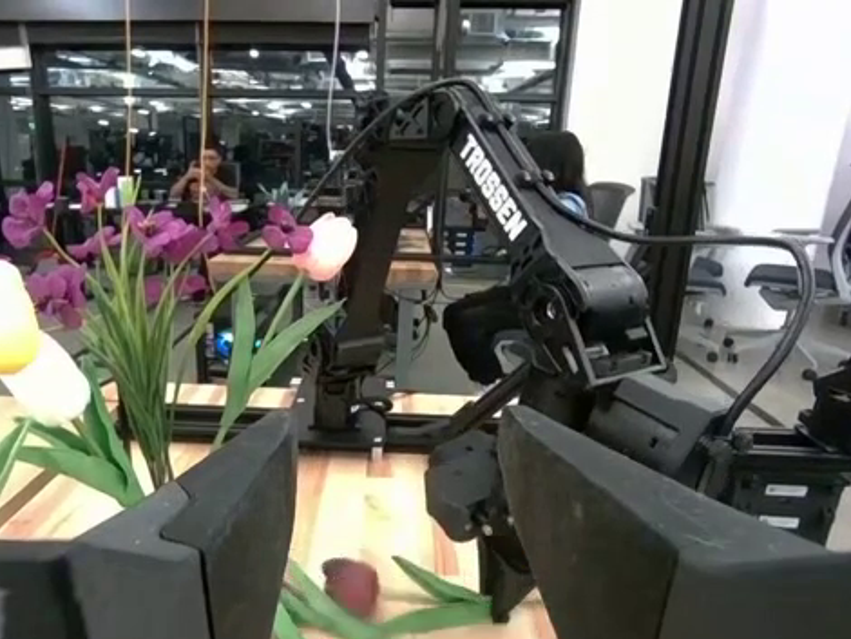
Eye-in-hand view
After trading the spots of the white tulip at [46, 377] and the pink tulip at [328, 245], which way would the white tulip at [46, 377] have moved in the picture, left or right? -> Right.
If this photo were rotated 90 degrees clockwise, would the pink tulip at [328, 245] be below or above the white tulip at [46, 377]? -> Below.
